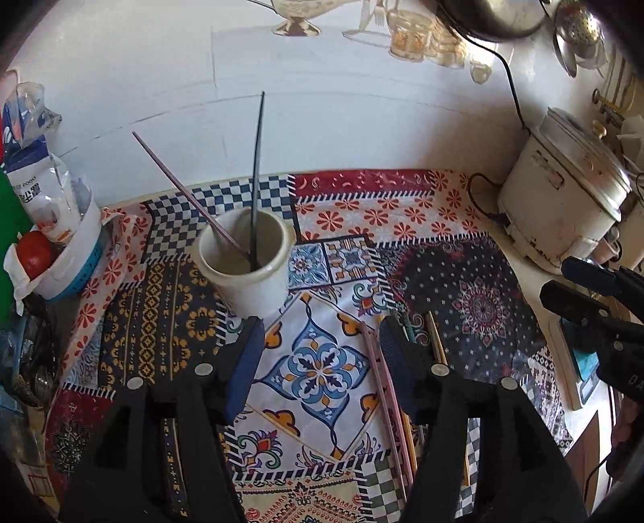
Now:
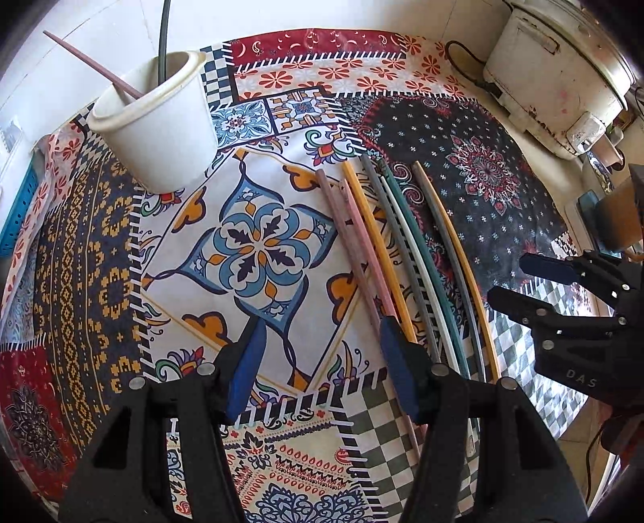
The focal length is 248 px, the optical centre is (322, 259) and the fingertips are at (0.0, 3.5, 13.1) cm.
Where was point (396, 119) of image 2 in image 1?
[420, 271]
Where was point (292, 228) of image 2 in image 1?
[342, 362]
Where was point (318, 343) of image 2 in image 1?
[351, 433]
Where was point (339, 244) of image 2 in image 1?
[370, 374]
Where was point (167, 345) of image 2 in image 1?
[249, 426]
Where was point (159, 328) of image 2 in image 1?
[244, 415]
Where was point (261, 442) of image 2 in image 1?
[307, 488]
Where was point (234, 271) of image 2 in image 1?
[302, 387]
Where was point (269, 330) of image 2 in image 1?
[322, 424]
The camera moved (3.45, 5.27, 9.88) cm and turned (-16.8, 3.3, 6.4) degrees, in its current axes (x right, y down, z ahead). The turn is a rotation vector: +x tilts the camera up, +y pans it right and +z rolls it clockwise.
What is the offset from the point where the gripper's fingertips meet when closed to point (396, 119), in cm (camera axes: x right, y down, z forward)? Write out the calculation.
Match in image 1: (420, 271)
Lens distortion: too large to triangulate
Depth ≈ 22.1 cm
Right of the camera ≈ 7.7 cm
Down from the camera ≈ -14.6 cm
Offset = (right, down, depth) - fingertips = (7.7, -14.6, 22.1) - (0.0, 3.5, 13.1) = (7.7, -18.1, 9.0) cm
Between the fingers? no
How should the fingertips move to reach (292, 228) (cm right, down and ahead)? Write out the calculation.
Match in image 1: (342, 362)
Lens distortion: too large to triangulate
Depth ≈ 16.9 cm
Right of the camera = (x - centre x) × depth / focal length = (292 - 322) × 16.9 / 248 = -2.0 cm
Down from the camera = (y - centre y) × depth / focal length = (228 - 259) × 16.9 / 248 = -2.1 cm
Offset = (right, down, depth) - fingertips = (-2.0, -2.1, 16.9) - (0.0, 3.5, 13.1) = (-2.0, -5.6, 3.8) cm
Between the fingers? no
